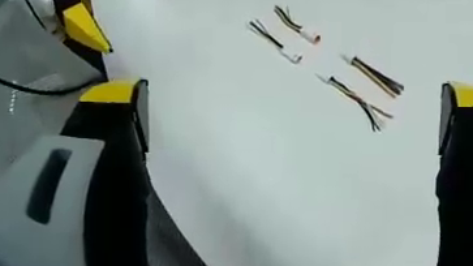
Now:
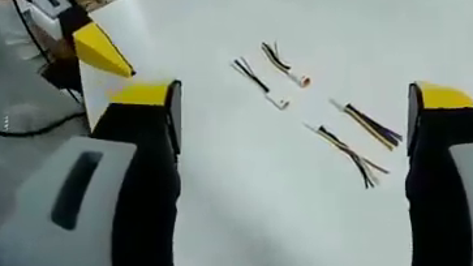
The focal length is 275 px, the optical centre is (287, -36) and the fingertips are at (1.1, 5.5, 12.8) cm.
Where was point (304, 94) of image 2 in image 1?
[315, 50]
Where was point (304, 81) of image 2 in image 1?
[315, 38]
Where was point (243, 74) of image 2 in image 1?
[258, 34]
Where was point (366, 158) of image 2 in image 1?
[373, 104]
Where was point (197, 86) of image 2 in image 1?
[214, 46]
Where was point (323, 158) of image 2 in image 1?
[332, 104]
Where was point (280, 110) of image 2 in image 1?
[294, 63]
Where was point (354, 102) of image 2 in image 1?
[359, 56]
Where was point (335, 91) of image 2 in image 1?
[343, 47]
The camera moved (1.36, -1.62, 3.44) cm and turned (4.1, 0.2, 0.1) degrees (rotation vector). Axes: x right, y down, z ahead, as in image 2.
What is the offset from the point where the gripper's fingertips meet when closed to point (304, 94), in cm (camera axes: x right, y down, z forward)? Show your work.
In image 1: (315, 50)
Lens distortion: too large to triangulate
Depth by eye ~ 27.2 cm
Right of the camera ~ 1.8 cm
Down from the camera ~ 14.0 cm
From the fingertips = (right, down, depth) - fingertips = (1.8, 14.0, 27.2) - (1.1, 5.5, 12.8) = (0.7, 8.5, 14.4) cm
Between the fingers? no
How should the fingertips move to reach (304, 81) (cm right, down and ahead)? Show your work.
In image 1: (315, 38)
Lens distortion: too large to triangulate
Depth by eye ~ 28.9 cm
Right of the camera ~ 1.9 cm
Down from the camera ~ 13.1 cm
From the fingertips = (right, down, depth) - fingertips = (1.9, 13.1, 28.9) - (1.1, 5.5, 12.8) = (0.8, 7.6, 16.1) cm
Between the fingers? no
